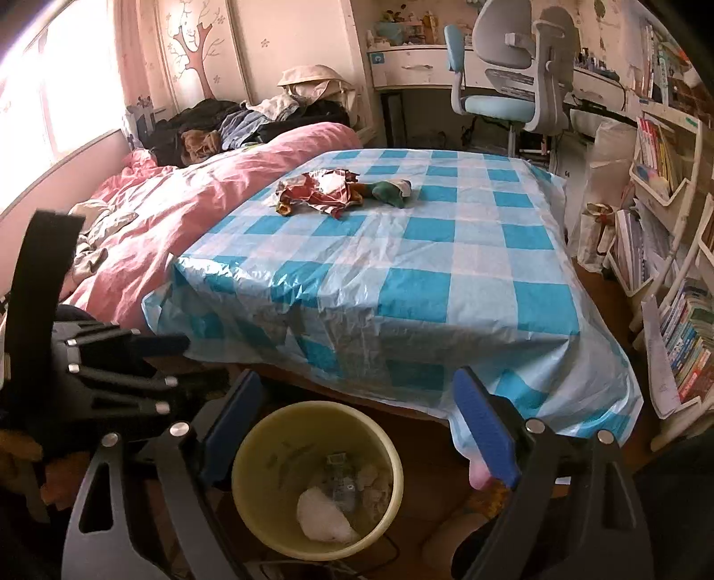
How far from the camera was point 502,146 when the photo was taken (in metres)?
1.25

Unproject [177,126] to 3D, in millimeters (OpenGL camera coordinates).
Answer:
(-986, 954, -1042)

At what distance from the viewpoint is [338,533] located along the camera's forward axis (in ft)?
1.00

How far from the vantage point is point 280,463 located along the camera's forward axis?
1.246 ft

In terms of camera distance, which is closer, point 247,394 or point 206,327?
point 247,394

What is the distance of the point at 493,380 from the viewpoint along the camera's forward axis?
0.744ft

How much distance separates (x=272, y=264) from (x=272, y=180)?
1.081 feet

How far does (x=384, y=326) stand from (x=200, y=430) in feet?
0.57

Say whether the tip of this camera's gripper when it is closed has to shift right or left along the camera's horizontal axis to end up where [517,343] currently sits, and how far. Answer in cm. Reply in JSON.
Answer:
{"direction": "right", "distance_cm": 12.2}

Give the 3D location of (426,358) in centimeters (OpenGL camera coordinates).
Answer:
(6.1, -5.1, -23.3)

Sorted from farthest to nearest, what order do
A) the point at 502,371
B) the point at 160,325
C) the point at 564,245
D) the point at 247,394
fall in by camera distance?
the point at 160,325, the point at 564,245, the point at 502,371, the point at 247,394

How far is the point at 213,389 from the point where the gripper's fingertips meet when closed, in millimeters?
96

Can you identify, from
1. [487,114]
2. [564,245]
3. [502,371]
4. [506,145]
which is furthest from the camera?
[506,145]

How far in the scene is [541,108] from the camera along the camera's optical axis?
495 mm

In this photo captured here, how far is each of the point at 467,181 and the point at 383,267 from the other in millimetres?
259

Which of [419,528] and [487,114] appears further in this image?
[487,114]

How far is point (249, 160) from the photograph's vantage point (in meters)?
0.55

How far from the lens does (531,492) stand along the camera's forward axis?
44 mm

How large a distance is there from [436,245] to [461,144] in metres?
1.49

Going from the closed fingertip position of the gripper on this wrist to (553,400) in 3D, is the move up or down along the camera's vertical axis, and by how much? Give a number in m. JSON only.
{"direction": "down", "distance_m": 0.050}

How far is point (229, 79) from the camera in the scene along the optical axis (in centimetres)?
100.4

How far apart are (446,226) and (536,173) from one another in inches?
13.07

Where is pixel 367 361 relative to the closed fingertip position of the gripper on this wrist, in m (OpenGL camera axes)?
(0.009, -0.025, -0.141)

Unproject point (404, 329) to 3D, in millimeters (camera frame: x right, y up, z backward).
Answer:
(38, -24, -218)

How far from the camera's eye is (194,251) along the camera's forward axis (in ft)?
1.12

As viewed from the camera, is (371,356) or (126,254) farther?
(126,254)

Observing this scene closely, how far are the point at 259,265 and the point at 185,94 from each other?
69.81 inches
